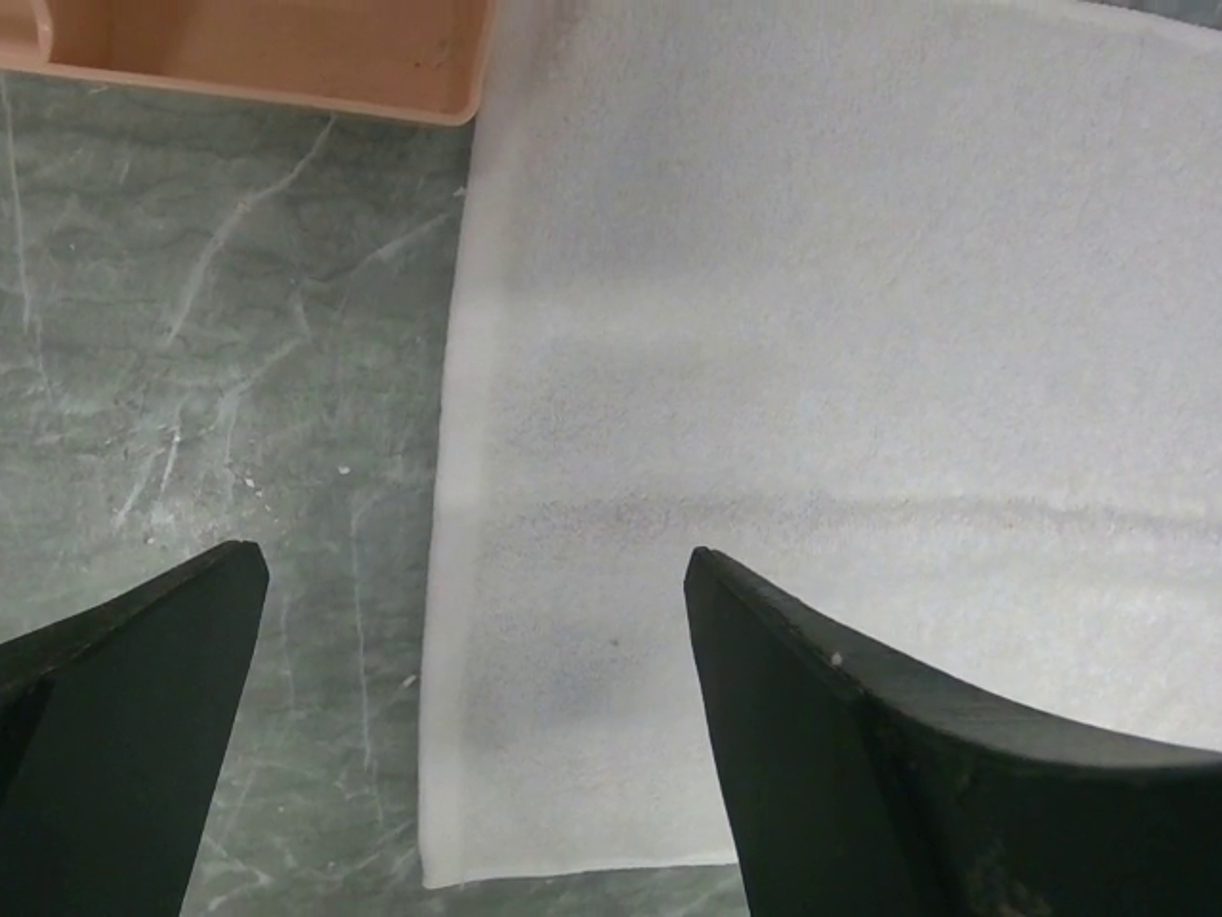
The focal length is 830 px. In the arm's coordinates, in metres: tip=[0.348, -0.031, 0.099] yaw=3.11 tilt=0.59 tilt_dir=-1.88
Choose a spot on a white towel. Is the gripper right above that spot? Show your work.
White towel: at (881, 342)
Going straight down, the gripper lands at: (427, 422)
Offset right in the picture ≈ 0.140 m
Offset up in the picture ≈ 0.020 m
Picture right, in the arm's axes = (cos(yaw), sin(yaw)) = (cos(3.11), sin(3.11)) = (-1.000, 0.032)
Picture up, in the arm's axes = (-sin(yaw), cos(yaw)) = (-0.032, -1.000)
Move = offset right × picture right + offset up × picture up = 0.140 × (-1.000, 0.032) + 0.020 × (-0.032, -1.000) = (-0.141, -0.016) m
Goal = tip + move = (0.348, -0.031) + (-0.141, -0.016) = (0.207, -0.047) m
Distance to move = √((-0.141)² + (-0.016)²) = 0.142 m
Lined up (within 0.02 m)? 0.142 ≥ 0.02, so no
